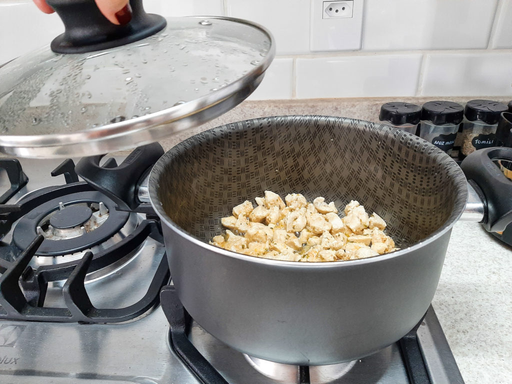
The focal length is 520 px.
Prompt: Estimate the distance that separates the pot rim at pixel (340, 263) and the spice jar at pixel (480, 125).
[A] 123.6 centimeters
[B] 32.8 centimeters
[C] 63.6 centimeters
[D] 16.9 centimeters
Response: B

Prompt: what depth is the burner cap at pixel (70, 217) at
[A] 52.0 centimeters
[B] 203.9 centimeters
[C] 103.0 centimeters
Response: A

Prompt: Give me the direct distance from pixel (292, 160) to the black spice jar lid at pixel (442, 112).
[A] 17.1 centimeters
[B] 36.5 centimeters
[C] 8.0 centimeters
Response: A

